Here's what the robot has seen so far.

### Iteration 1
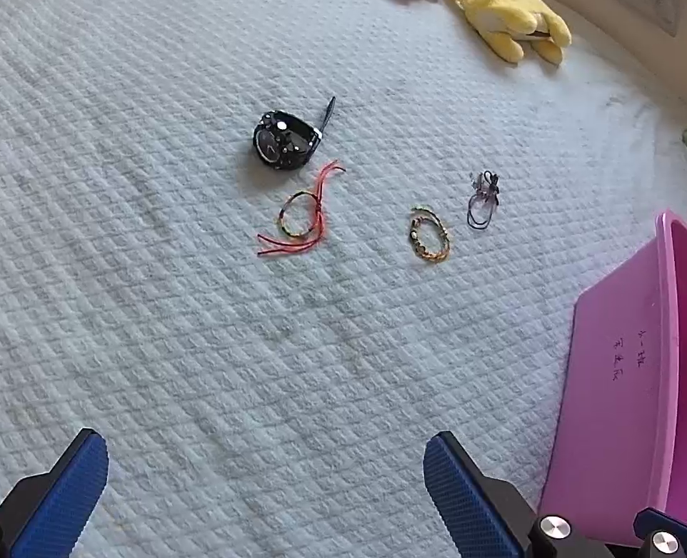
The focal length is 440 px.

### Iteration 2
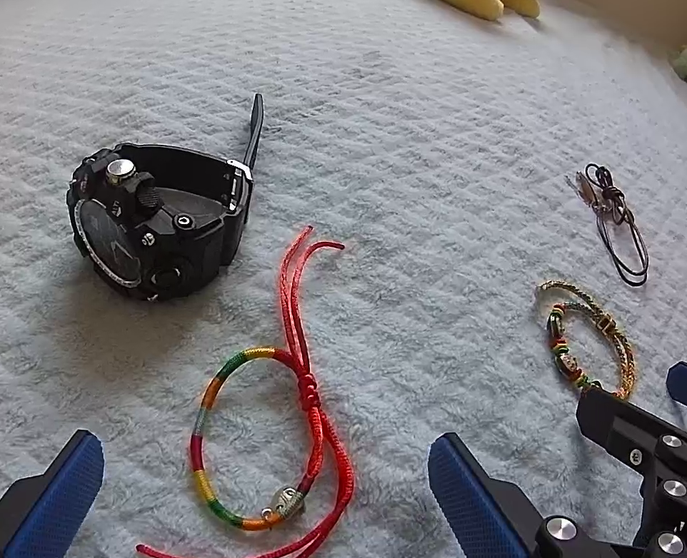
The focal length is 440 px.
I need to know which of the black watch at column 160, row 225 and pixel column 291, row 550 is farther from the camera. the black watch at column 160, row 225
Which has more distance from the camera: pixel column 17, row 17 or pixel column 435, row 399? pixel column 17, row 17
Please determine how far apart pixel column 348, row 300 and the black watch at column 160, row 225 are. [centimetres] about 7.2 cm
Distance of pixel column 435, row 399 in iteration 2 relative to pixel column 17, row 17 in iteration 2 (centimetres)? about 54.3 cm
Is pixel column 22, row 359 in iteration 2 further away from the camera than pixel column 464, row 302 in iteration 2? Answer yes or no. no
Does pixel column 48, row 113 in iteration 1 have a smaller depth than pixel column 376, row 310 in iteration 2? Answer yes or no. no
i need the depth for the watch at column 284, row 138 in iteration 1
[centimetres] about 42.9 cm
